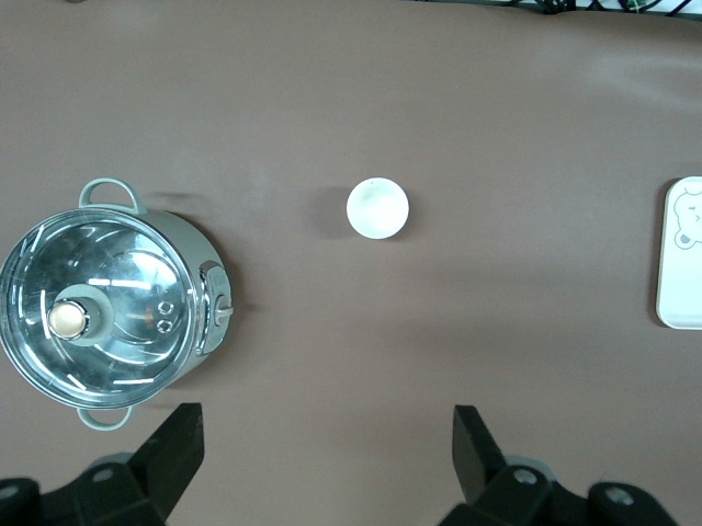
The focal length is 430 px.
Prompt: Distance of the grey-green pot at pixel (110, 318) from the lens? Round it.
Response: 47cm

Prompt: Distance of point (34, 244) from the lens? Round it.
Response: 50cm

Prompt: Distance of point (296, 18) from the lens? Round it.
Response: 60cm

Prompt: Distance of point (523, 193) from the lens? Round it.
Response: 62cm

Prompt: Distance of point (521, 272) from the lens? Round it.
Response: 62cm

